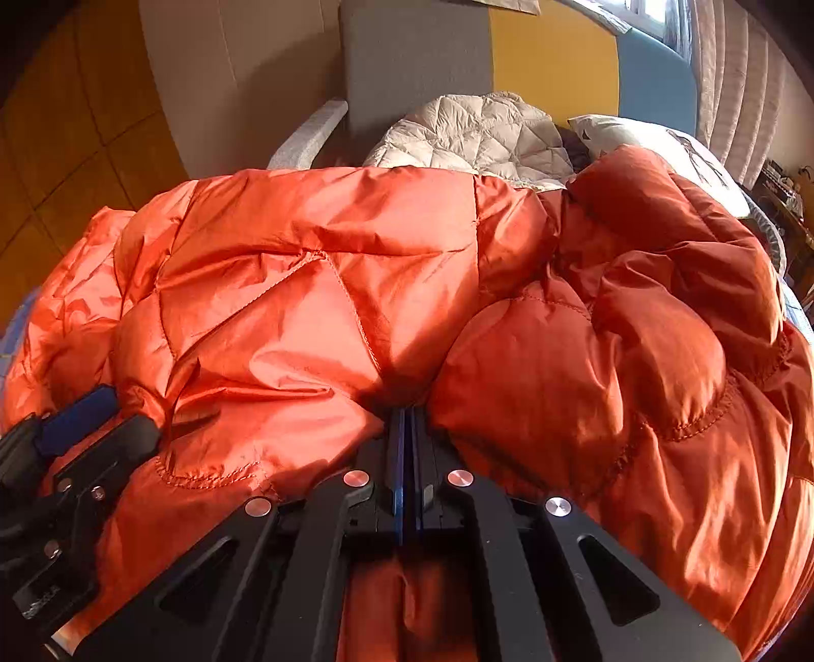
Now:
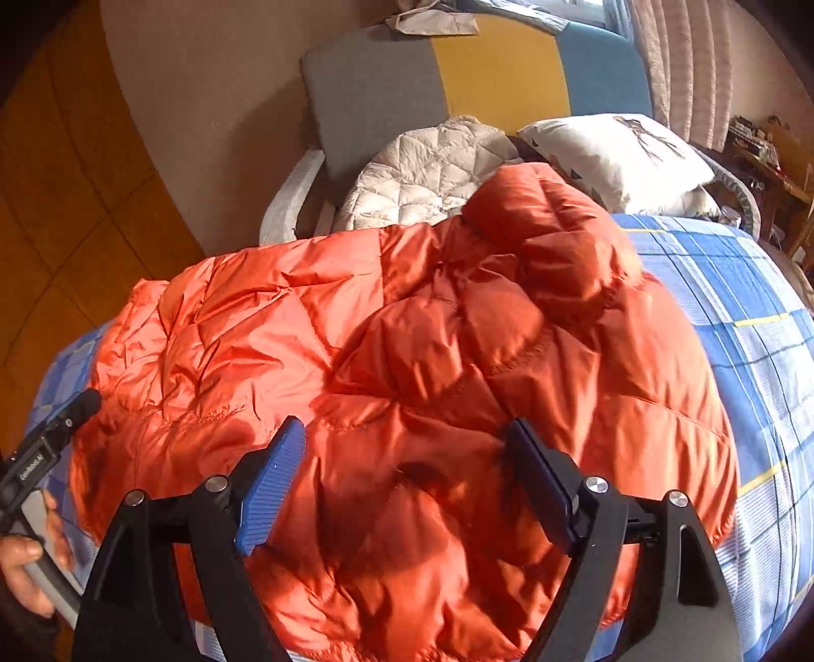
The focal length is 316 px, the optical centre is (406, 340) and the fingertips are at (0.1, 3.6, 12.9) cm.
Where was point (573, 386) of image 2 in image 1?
[775, 468]
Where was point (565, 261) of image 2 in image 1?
[745, 285]
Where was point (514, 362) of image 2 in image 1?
[703, 422]
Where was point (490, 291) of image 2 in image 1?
[658, 304]
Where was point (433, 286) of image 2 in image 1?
[546, 285]
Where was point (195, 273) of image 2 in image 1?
[165, 204]
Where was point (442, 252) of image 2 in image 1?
[558, 235]
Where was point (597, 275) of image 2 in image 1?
[776, 312]
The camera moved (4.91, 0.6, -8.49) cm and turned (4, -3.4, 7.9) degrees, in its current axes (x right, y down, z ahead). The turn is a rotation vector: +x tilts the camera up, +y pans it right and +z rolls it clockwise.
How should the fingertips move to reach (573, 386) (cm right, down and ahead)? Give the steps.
In image 1: (775, 468)
Lens distortion: too large to triangulate
Depth by eye ≈ 11.6 cm
Right of the camera ≈ 6.9 cm
Down from the camera ≈ 1.9 cm
Offset = (right, down, depth) - fingertips = (6.9, 1.9, 11.6) - (0.1, 3.6, 12.9) = (6.8, -1.7, -1.3) cm
If I closed now, would that point be between the fingertips? no
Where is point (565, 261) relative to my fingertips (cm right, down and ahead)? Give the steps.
In image 1: (745, 285)
Lens distortion: too large to triangulate
Depth by eye ≈ 14.6 cm
Right of the camera ≈ 8.3 cm
Down from the camera ≈ -4.1 cm
Offset = (right, down, depth) - fingertips = (8.3, -4.1, 14.6) - (0.1, 3.6, 12.9) = (8.2, -7.7, 1.7) cm
If I closed now, would that point be between the fingertips? no
